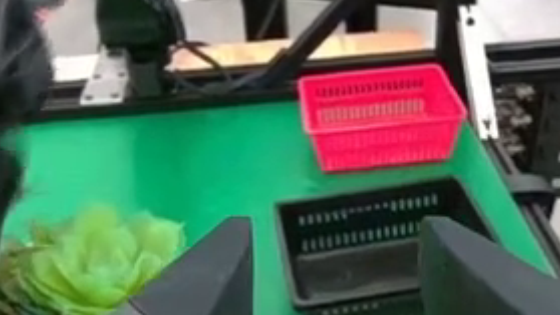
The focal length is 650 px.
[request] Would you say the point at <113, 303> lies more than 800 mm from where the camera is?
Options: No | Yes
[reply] No
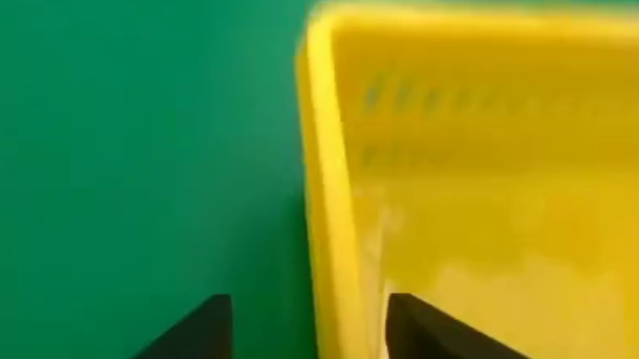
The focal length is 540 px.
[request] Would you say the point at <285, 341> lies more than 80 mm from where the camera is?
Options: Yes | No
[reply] Yes
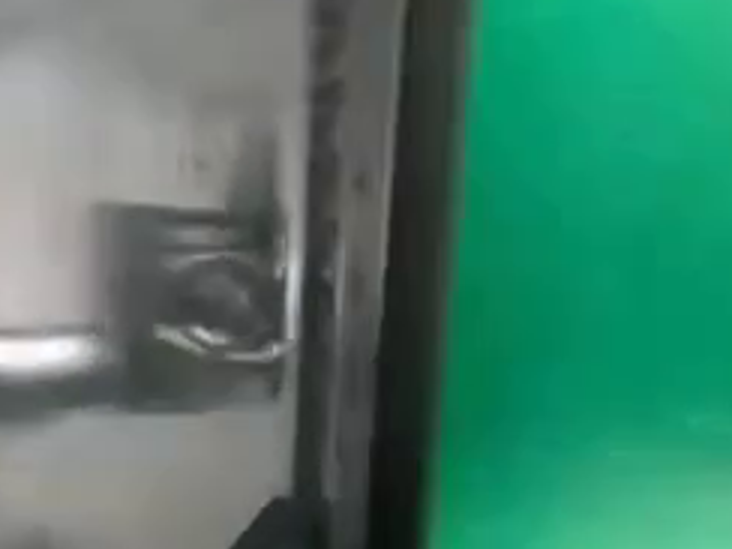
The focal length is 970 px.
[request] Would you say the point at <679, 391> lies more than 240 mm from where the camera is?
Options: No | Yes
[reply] No
